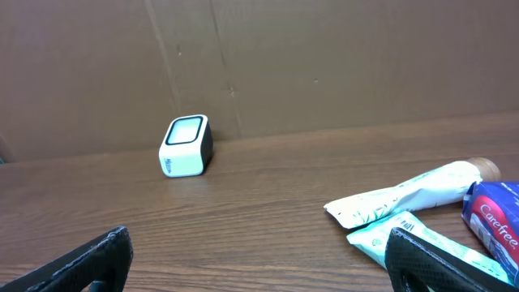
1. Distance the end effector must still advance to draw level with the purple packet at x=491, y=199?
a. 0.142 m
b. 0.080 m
a. 0.142 m
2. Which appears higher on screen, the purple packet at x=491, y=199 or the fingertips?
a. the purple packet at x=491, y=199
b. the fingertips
a. the purple packet at x=491, y=199
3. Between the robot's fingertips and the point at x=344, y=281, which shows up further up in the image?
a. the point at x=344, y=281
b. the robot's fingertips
b. the robot's fingertips
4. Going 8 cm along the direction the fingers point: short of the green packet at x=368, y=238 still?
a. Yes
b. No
a. Yes
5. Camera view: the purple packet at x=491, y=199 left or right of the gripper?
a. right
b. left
a. right
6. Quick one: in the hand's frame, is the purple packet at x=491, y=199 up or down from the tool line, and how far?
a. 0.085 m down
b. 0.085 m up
a. 0.085 m down
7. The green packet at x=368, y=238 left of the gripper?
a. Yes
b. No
b. No
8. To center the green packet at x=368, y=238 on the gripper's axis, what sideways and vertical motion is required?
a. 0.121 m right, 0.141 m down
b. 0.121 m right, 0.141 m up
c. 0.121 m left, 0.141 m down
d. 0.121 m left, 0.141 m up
a. 0.121 m right, 0.141 m down
